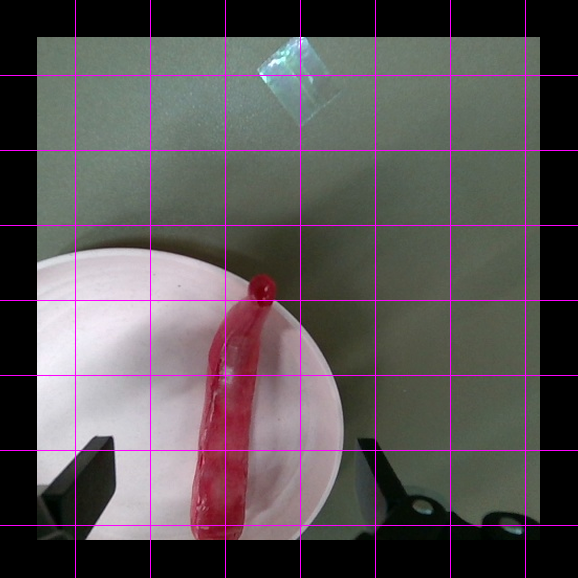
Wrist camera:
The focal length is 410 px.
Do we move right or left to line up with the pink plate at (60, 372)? left
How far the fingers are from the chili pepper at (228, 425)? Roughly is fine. 0.03 meters
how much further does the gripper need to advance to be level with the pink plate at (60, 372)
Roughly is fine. 0.04 meters
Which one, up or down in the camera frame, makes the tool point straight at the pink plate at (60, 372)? up
